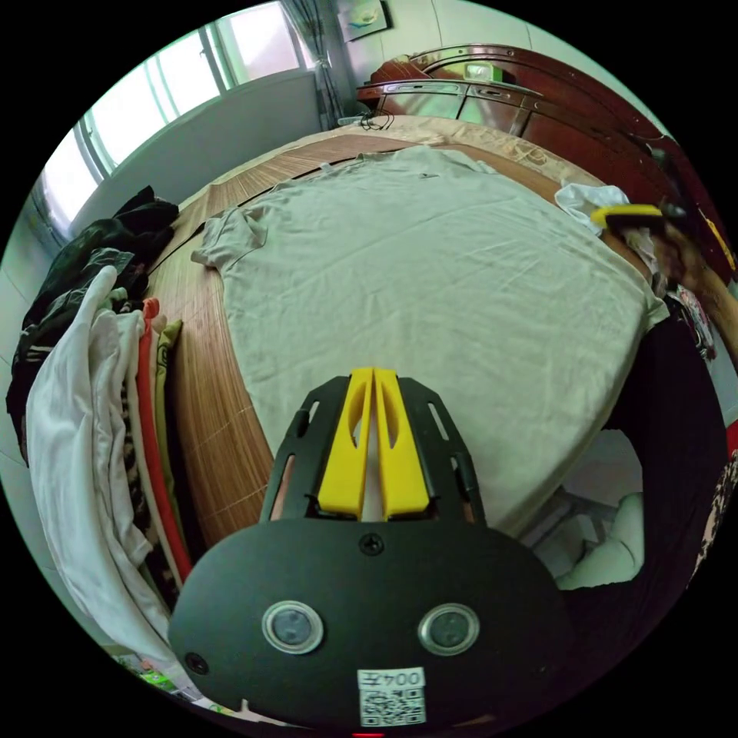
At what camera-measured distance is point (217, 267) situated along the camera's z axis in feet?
0.90

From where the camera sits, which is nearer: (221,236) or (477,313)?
(477,313)

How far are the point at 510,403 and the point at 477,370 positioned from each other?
41 millimetres

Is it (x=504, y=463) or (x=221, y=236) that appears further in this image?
(x=221, y=236)

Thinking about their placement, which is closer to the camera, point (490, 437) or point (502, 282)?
point (490, 437)

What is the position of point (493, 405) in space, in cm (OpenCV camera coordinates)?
(10.1, 2.4, 16.4)

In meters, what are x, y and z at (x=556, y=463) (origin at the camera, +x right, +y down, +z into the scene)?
(0.160, 0.076, 0.139)

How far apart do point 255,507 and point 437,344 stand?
219 mm

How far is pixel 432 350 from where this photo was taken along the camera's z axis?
189 mm

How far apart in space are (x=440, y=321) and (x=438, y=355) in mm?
37

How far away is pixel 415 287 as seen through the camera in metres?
0.22

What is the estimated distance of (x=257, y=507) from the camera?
0.15 metres

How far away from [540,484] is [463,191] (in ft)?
1.55

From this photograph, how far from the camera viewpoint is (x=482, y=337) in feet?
0.62

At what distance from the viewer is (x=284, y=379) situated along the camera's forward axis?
19.3 cm

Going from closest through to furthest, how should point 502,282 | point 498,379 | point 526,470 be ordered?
point 526,470 < point 498,379 < point 502,282

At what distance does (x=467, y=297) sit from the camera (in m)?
0.21

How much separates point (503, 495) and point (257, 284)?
353 mm

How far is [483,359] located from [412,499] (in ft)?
0.51

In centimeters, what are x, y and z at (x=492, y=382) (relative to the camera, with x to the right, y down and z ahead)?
(10.4, 0.5, 17.1)

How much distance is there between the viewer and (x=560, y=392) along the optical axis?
158mm

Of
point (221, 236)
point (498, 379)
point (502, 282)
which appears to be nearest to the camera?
point (498, 379)

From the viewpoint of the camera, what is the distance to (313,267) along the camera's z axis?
0.25 metres
